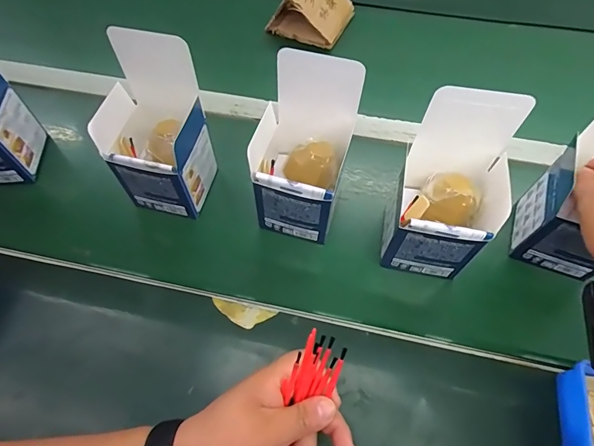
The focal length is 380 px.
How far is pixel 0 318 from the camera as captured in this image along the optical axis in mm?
386

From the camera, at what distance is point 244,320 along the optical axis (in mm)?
397

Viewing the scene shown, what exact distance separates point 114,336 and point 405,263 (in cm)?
31.7

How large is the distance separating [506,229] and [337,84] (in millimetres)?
266

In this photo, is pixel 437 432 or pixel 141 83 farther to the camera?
pixel 141 83

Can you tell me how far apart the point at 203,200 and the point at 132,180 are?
8.4 centimetres

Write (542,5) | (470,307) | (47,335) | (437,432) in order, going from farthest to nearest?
(542,5) > (470,307) > (47,335) > (437,432)

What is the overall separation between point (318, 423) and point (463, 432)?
148 millimetres

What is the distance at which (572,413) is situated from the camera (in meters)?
0.338

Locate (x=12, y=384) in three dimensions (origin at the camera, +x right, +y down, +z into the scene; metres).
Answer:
(-0.284, 0.161, 0.376)

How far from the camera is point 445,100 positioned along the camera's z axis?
0.325 m

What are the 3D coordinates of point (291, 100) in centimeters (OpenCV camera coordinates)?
(-0.6, -12.2, 38.2)

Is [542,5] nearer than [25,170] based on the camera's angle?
No

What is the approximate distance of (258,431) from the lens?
279mm

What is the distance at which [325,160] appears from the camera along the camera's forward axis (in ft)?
1.289

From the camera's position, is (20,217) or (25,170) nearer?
(25,170)

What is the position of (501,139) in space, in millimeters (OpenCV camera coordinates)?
(181, -74, 345)

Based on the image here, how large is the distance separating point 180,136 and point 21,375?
11.39 inches

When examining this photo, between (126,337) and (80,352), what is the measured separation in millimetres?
48

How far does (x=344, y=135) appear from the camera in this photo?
377 mm

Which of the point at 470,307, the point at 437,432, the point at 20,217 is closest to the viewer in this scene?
the point at 437,432

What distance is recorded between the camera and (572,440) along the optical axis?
1.084 feet

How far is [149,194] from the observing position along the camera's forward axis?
0.433 meters
